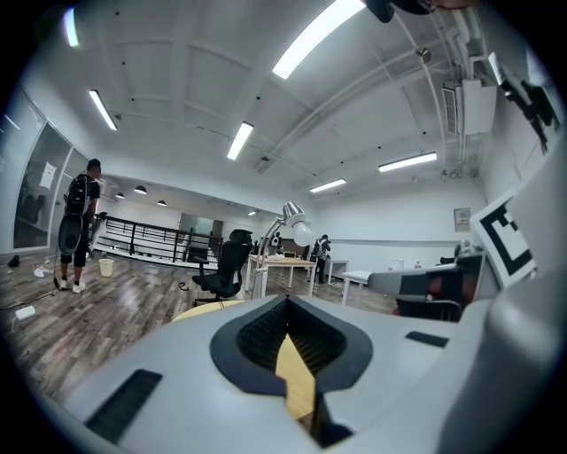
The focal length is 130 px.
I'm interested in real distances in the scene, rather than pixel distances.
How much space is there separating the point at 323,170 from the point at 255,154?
6.993 ft

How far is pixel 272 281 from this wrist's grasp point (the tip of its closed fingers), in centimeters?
376.6

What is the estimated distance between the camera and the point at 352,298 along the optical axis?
2699mm

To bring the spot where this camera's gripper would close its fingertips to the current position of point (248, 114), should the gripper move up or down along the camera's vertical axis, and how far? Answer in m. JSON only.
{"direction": "up", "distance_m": 2.590}

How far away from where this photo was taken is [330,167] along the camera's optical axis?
3624 mm

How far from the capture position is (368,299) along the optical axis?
263.7cm

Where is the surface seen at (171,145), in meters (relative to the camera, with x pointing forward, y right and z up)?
(2.838, -3.367, 2.427)

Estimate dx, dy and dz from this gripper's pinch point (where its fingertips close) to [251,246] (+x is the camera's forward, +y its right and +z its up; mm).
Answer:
(1635, -474, -197)

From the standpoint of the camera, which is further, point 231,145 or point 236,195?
point 236,195

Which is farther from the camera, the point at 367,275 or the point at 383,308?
the point at 383,308

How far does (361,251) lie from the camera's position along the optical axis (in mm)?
3930

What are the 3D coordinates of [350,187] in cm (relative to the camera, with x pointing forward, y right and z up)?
(424.5, 221.7, 140.6)

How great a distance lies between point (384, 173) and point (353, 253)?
263.3 centimetres

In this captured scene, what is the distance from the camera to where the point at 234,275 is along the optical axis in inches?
60.41

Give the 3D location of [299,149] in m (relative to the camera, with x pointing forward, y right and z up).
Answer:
(3.231, 0.344, 2.090)

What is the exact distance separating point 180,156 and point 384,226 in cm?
632.2

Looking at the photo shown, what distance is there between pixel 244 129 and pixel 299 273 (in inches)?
189.11

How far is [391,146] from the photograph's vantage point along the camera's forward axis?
2.285 m

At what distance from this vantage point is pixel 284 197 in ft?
16.540

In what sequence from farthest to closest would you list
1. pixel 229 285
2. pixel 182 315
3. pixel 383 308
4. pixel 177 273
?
pixel 177 273 → pixel 383 308 → pixel 229 285 → pixel 182 315

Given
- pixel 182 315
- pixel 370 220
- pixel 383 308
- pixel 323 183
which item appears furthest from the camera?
pixel 323 183

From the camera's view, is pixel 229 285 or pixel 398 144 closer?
pixel 229 285

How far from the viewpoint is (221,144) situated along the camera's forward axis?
10.837ft

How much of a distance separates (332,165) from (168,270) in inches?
203.47

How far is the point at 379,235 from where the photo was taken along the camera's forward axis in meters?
3.480

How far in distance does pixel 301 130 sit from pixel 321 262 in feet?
11.990

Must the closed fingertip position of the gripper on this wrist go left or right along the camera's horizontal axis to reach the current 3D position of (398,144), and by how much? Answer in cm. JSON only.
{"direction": "right", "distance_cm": 246.7}
